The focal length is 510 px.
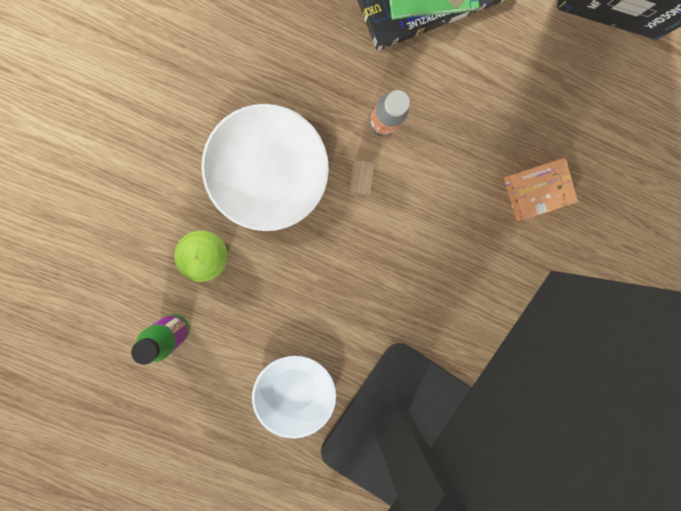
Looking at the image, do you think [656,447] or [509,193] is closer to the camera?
[656,447]

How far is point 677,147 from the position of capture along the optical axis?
79.1cm

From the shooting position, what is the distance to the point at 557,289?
600 millimetres

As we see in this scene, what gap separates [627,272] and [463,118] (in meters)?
0.354

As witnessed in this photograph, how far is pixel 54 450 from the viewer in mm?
744

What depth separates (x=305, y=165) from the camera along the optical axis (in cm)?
74.2

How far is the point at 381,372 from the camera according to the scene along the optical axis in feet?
2.506

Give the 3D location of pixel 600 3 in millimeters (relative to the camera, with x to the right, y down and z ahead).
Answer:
(371, -359, 722)

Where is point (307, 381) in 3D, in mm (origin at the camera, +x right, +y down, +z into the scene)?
(-49, 190, 762)

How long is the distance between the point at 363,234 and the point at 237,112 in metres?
0.252

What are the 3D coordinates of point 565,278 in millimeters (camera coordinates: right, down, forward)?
(266, 27, 599)

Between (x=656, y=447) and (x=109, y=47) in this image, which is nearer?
(x=656, y=447)

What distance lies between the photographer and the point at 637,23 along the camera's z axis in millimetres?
748

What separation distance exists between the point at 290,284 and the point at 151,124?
30.6cm

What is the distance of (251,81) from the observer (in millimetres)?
738

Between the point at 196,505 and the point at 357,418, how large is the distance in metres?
0.277

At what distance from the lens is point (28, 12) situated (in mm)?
710

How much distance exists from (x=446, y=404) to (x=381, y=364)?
11.9cm

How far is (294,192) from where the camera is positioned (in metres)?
0.745

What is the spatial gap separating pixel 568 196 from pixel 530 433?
0.403m
